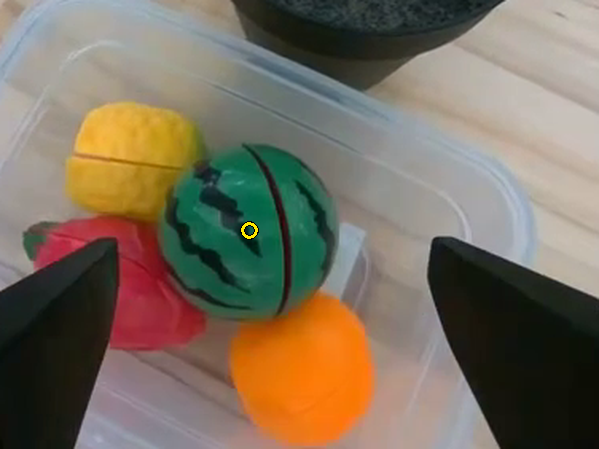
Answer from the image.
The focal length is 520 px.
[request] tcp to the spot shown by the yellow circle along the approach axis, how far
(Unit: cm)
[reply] 4.4 centimeters.
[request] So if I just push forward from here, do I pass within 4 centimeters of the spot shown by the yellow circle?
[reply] Yes.
